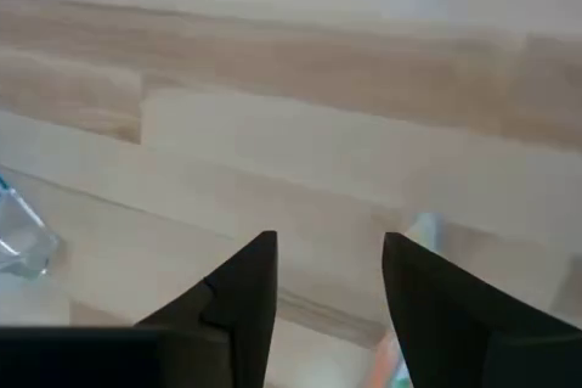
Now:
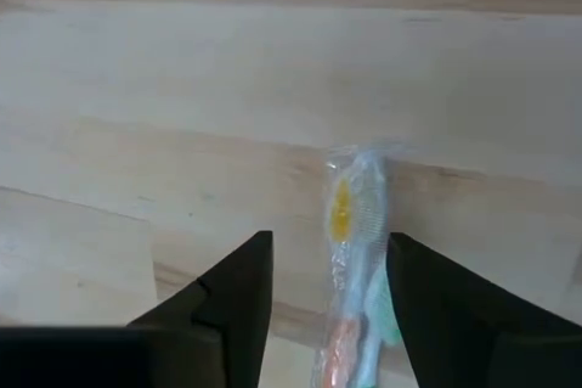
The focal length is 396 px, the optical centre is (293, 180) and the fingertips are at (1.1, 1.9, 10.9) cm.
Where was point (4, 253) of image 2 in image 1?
[113, 257]
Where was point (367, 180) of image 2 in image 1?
[427, 233]
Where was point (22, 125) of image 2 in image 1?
[163, 164]
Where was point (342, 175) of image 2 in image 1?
[412, 228]
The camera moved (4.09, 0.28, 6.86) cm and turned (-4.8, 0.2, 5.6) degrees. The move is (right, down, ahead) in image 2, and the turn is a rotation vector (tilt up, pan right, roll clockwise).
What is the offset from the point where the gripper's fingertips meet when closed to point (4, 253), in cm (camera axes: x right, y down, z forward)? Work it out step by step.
Match in image 1: (113, 257)
Lens distortion: small
Corrected for the turn = (113, 257) rotated by (4.8, -0.2, -5.6) degrees = (121, 240)
Parallax in x = 121 - 4 = 117 px
Pixels from centre = 121 - 293 = -172 px
Depth = (focal length * move right - pixels from centre * move ahead) / parallax = (396 * 4.09 - (-172) * 6.86) / 117 = (1619.64 - (-1179.92)) / 117 = 2799.56 / 117 = 23.9 cm
Right of the camera: about -17.7 cm
Down from the camera: about 4.5 cm
Offset = (right, down, depth) - fingertips = (-17.7, 4.5, 23.9) - (1.1, 1.9, 10.9) = (-18.8, 2.6, 13.0) cm
Would closing now pinch that exact spot? no
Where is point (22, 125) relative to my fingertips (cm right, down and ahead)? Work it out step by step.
Match in image 1: (163, 164)
Lens distortion: small
Corrected for the turn = (163, 164) rotated by (4.8, -0.2, -5.6) degrees = (158, 144)
Parallax in x = 158 - 22 = 136 px
Pixels from centre = 158 - 293 = -135 px
Depth = (focal length * move right - pixels from centre * move ahead) / parallax = (396 * 4.09 - (-135) * 6.86) / 136 = (1619.64 - (-926.1)) / 136 = 2545.74 / 136 = 18.7 cm
Right of the camera = (x - centre x) * depth / focal length = (22 - 293) * 18.7 / 396 = -12.8 cm
Down from the camera = (y - centre y) * depth / focal length = (125 - 180) * 18.7 / 396 = -2.6 cm
Offset = (right, down, depth) - fingertips = (-12.8, -2.6, 18.7) - (1.1, 1.9, 10.9) = (-13.9, -4.5, 7.8) cm
Would closing now pinch that exact spot? no
